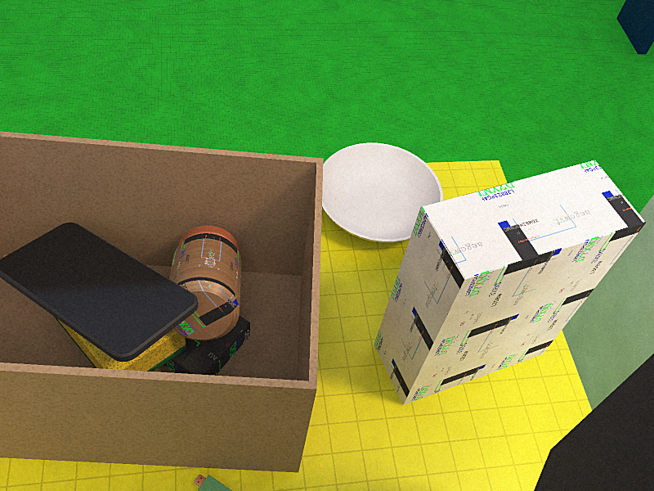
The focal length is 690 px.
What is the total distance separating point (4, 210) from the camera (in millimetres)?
610

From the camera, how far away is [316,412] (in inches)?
23.95

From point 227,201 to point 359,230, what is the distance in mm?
177

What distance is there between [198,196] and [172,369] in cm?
15.5

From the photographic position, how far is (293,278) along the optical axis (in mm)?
684

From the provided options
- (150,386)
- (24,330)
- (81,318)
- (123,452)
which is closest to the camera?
(150,386)

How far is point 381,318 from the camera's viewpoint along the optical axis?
0.671 m

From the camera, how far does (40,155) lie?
551mm

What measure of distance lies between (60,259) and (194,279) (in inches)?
4.37

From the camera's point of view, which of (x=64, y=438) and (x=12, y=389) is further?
(x=64, y=438)

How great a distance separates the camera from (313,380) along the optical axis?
44.2cm

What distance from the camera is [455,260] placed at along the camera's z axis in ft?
1.501

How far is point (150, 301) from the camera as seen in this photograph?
513 millimetres

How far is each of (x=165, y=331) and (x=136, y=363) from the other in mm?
75

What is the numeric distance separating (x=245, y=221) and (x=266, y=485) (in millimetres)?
227

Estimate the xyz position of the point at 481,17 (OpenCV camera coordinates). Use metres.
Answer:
(0.552, -0.816, 2.459)

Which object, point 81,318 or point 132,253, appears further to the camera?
point 132,253

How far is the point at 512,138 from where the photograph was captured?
211.2cm

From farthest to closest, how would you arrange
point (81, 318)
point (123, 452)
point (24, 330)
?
point (24, 330), point (123, 452), point (81, 318)

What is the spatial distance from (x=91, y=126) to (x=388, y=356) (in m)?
1.588

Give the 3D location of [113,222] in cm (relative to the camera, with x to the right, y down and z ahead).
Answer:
(-19.3, -2.1, 62.0)

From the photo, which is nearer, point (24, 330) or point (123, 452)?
point (123, 452)

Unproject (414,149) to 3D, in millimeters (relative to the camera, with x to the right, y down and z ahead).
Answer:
(259, -286, 2042)
